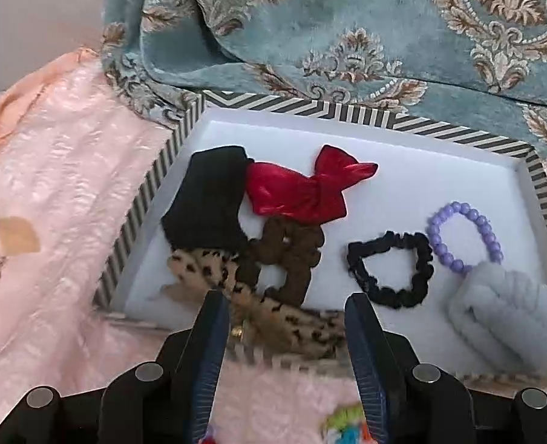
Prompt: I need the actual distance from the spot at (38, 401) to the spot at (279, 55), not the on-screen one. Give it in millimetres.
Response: Approximately 391mm.

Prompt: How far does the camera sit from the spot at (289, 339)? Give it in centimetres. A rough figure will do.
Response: The camera is 21cm from the spot at (289, 339).

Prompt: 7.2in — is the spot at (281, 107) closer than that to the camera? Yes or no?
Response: No.

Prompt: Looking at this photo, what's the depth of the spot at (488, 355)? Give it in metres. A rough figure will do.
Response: Approximately 0.20m.

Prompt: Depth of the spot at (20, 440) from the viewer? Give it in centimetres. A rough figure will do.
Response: Estimated at 5cm.

